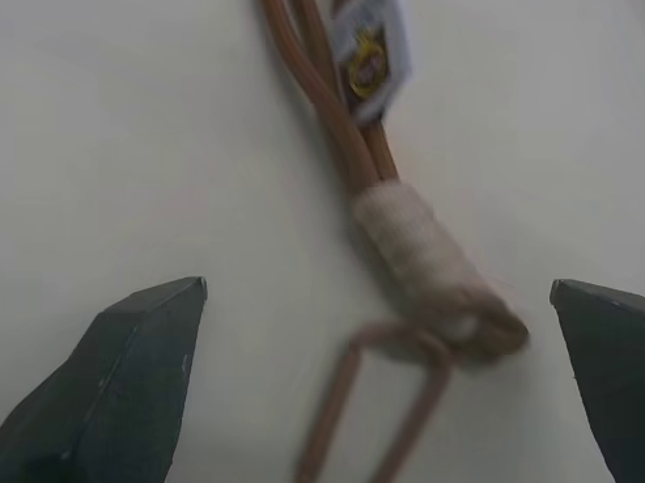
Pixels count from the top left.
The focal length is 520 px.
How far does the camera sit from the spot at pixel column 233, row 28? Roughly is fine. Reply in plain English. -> The estimated depth of the spot at pixel column 233, row 28 from the camera is 13 cm.
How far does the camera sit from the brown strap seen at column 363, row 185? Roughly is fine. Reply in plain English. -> The estimated depth of the brown strap seen at column 363, row 185 from the camera is 11 cm.
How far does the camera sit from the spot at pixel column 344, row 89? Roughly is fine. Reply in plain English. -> The estimated depth of the spot at pixel column 344, row 89 from the camera is 12 cm.
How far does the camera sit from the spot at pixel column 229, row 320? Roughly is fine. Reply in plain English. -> The estimated depth of the spot at pixel column 229, row 320 from the camera is 10 cm.
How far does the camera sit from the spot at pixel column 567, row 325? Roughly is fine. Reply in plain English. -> The estimated depth of the spot at pixel column 567, row 325 from the camera is 9 cm.
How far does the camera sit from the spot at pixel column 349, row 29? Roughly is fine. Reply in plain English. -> The estimated depth of the spot at pixel column 349, row 29 from the camera is 12 cm.
